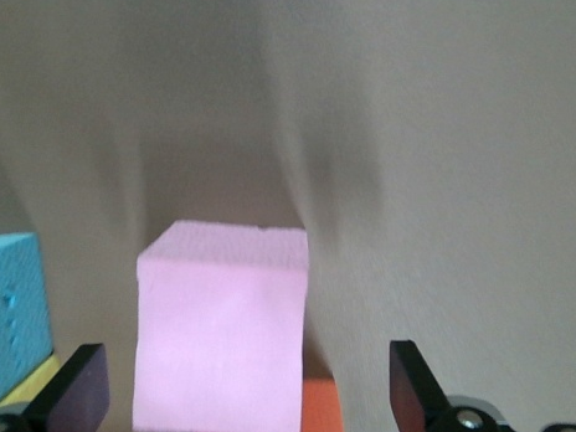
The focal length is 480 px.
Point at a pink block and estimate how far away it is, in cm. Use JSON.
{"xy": [219, 368], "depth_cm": 16.7}
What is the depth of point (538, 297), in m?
0.221
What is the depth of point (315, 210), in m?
0.220
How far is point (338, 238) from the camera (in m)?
0.221
